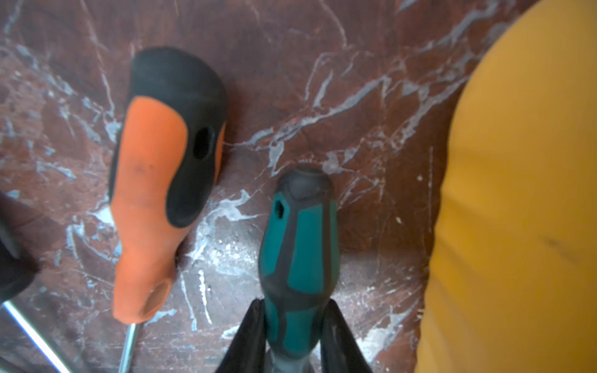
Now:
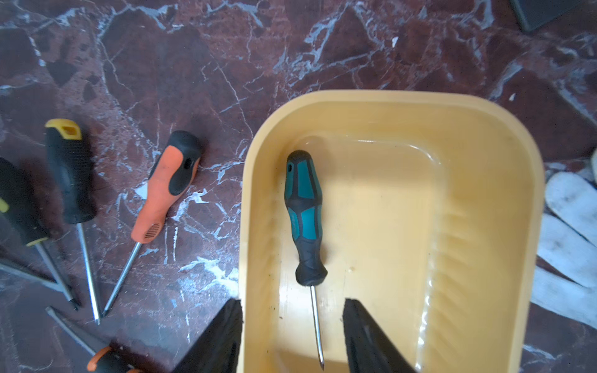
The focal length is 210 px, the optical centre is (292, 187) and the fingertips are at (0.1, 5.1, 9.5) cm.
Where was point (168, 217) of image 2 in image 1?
[180, 255]
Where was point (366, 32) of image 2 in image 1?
out of view
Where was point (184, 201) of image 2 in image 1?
[205, 222]
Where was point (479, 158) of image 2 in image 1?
out of view
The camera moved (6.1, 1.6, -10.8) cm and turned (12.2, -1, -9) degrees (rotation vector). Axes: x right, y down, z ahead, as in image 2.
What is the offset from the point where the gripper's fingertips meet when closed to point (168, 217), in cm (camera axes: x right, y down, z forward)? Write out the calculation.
Match in image 1: (180, 255)
Lens distortion: small
Without the rotation = (180, 255) rotated by (-12.2, 1, 9) degrees = (161, 287)
Parallax in y = 287 - 217 = 70 px
Pixels from centre = 287 - 187 = 100 px
Depth = (focal length * move down - pixels from centre * move ahead) / parallax = (210 * 1.6 - 100 * (-10.8)) / 70 = (336 - (-1080)) / 70 = 1416 / 70 = 20.2 cm
Right of the camera: about -11.8 cm
Down from the camera: about 2.7 cm
From the fingertips = (right, down, depth) - fingertips = (-11.8, 2.7, 20.2) - (0.1, 5.1, 9.5) = (-11.9, -2.4, 10.7) cm
Between the fingers? no
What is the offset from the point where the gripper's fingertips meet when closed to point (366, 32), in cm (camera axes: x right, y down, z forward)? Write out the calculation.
Match in image 1: out of view, so can't triangulate
Depth: about 17.4 cm
Right of the camera: about 6.2 cm
Down from the camera: about -12.0 cm
From the fingertips = (right, down, depth) - fingertips = (6.2, -12.0, 17.4) - (0.1, 5.1, 9.5) = (6.1, -17.1, 7.9) cm
Between the fingers? no
